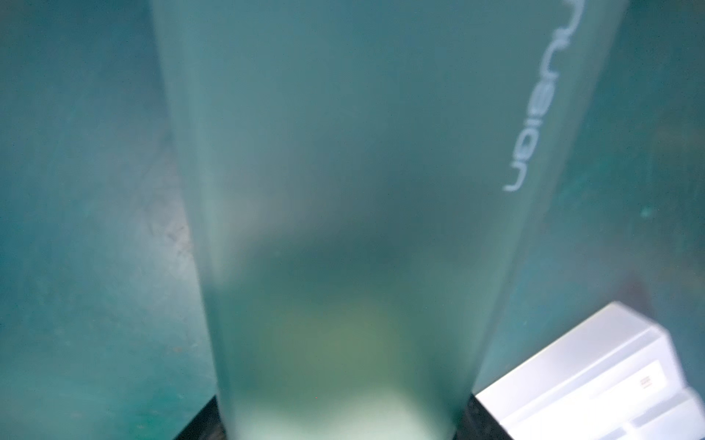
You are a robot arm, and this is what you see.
- How far back from the lens is point (89, 321)?
- I'd estimate 11.0 cm.
- Would you say point (79, 396) is behind point (83, 38), depth-wise, from the camera's view?
- yep
- Looking at this photo, what's the depth of point (77, 358)?
- It's roughly 11.7 cm from the lens.
- How far does point (173, 222) lie from the point of view of this shot?
- About 9.5 cm.
- How far away does point (157, 216) sit from the point where this was shot?
- Its depth is about 9.4 cm.
- Compute the depth of point (60, 360) in camera coordinates.
- 11.7 cm, roughly.
